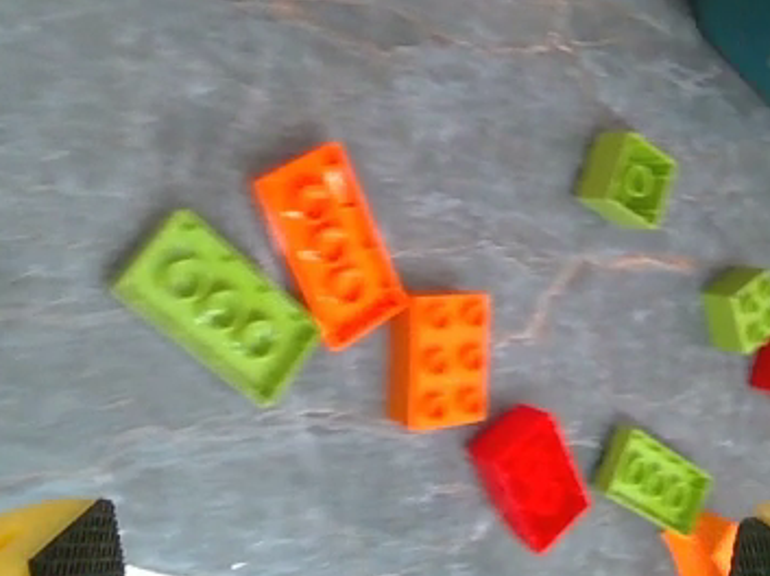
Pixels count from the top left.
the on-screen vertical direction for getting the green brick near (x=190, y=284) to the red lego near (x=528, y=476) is down
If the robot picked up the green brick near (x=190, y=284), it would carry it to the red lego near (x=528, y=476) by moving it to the right in the frame.
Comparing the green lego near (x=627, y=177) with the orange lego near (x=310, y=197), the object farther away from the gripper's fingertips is the green lego.
